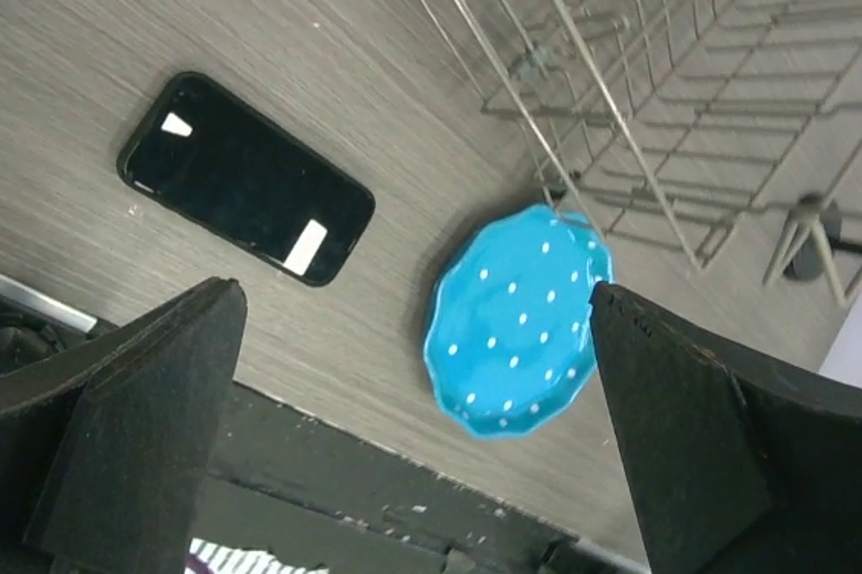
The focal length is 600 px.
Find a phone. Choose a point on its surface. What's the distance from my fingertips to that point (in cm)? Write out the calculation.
Where the fingertips would meet: at (415, 296), depth: about 14.9 cm
Phone: at (205, 154), depth: about 34.3 cm
Forward = object depth - fingertip depth = 34.3 - 14.9 = 19.4 cm
Right of the fingertips: about -12.5 cm
Down from the fingertips: about -5.7 cm
Straight-line distance = sqrt(forward^2 + right^2 + down^2) = sqrt(19.4^2 + (-12.5)^2 + (-5.7)^2) = 23.8 cm
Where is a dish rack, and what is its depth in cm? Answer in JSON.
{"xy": [664, 12], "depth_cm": 51.5}
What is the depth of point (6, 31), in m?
0.293
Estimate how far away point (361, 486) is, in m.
0.459
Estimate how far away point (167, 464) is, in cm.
10.6
